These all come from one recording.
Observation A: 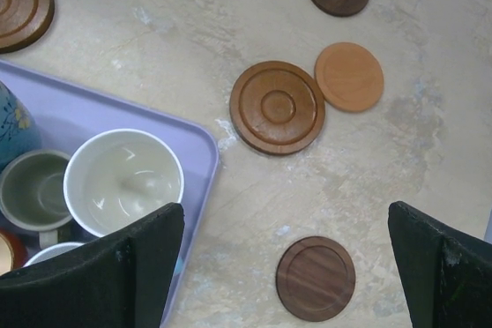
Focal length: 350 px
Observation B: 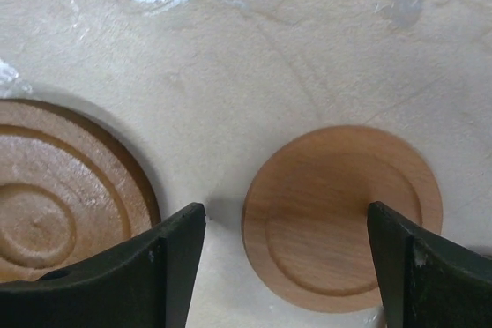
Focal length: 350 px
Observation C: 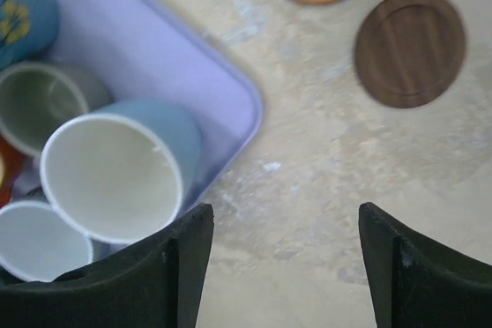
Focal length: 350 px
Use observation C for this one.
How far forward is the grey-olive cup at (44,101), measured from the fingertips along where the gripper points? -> 13.0 cm
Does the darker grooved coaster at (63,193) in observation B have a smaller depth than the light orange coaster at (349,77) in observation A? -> yes
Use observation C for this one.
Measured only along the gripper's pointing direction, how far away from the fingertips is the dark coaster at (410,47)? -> 16.8 cm
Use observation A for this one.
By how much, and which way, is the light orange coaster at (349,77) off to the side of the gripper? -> right by 7.7 cm
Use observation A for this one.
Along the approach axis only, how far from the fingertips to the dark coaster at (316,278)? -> 6.4 cm
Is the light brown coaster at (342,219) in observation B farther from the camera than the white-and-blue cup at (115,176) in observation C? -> no
